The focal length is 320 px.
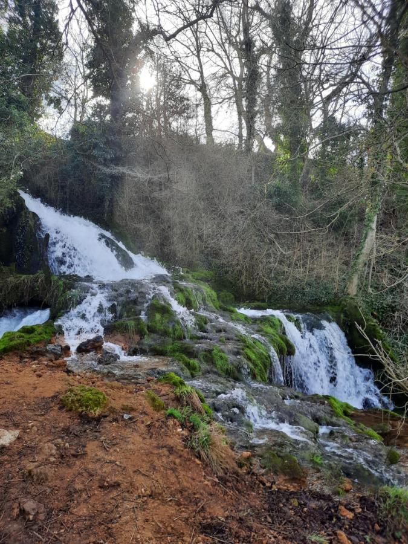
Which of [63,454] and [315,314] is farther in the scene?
[315,314]

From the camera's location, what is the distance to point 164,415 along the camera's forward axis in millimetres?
3389

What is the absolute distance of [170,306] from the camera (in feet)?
28.0

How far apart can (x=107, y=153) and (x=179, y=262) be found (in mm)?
6157

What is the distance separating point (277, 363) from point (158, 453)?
5.39 m

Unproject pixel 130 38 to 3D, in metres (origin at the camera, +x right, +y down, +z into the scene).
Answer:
(-0.81, -2.54, 3.46)

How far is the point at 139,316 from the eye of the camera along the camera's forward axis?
7953mm

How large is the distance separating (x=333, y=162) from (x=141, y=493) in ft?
12.7

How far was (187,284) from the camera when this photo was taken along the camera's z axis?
10.3 meters

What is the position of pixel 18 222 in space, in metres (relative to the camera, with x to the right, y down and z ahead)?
(-6.55, -1.76, 11.18)

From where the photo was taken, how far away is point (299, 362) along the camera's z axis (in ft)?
28.5

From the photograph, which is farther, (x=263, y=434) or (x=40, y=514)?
(x=263, y=434)

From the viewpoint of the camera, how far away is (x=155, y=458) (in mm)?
2709

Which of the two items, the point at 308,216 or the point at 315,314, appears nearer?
the point at 315,314

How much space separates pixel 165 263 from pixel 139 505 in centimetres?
1257

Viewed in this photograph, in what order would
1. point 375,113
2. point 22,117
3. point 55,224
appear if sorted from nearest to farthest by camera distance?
point 375,113
point 22,117
point 55,224

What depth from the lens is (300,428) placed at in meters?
4.65

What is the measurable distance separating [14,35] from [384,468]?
455 inches

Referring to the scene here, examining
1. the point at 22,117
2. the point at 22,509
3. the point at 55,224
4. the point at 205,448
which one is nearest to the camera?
the point at 22,509

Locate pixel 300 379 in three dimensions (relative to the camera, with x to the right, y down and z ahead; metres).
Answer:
(2.54, 2.83, 8.36)

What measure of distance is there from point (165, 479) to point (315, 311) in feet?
30.3

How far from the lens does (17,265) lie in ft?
35.6

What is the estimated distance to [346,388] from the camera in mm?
8484
